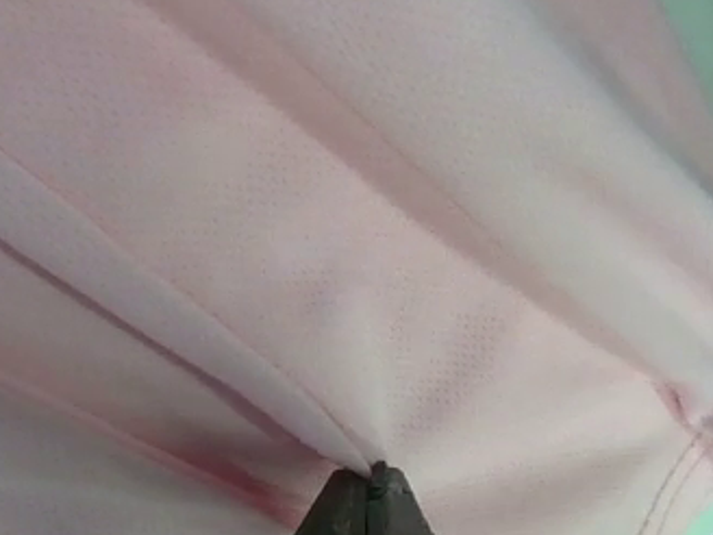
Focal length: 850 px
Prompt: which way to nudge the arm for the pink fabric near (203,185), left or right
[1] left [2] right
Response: [1] left

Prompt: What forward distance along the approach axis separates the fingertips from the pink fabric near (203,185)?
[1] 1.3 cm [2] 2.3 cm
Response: [1] 1.3 cm

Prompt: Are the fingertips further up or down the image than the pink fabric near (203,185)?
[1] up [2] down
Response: [2] down

